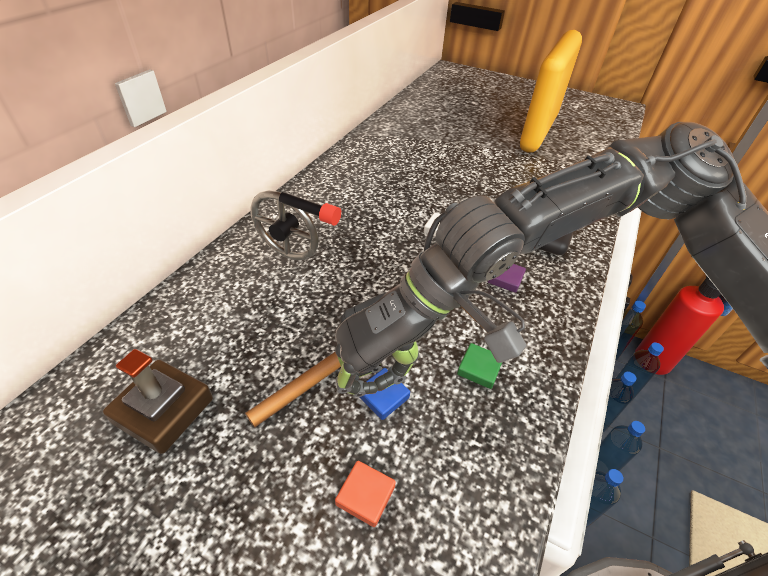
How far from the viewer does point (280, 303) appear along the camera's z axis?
713mm

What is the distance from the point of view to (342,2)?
163.7 cm

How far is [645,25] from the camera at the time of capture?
1.234 m

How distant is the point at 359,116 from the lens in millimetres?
1141

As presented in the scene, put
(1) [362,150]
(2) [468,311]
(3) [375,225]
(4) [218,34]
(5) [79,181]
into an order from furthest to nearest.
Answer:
1. (4) [218,34]
2. (1) [362,150]
3. (3) [375,225]
4. (5) [79,181]
5. (2) [468,311]

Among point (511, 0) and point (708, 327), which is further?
point (708, 327)

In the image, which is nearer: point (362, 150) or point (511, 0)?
point (362, 150)

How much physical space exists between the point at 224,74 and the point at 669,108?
4.267ft

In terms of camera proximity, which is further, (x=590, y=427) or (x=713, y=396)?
(x=713, y=396)

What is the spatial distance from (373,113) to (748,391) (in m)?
1.771

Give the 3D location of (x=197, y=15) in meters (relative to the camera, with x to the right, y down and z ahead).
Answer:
(-0.468, -0.684, 1.119)

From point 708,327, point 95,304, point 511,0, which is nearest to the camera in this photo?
point 95,304

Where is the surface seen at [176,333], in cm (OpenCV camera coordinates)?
(-30.9, 6.8, 66.4)

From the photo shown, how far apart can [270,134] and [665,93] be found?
1.165 meters

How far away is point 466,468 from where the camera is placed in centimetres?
54.0

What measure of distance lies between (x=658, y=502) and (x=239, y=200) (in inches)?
60.93

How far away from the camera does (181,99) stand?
1164mm

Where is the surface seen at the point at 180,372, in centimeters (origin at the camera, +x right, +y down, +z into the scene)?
(-26.4, 10.9, 57.7)

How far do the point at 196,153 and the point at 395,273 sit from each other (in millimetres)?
374

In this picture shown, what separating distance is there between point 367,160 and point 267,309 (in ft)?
1.599

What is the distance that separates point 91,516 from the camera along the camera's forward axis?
48.6 centimetres

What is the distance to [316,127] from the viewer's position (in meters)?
0.982

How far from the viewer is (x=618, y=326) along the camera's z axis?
2.717ft
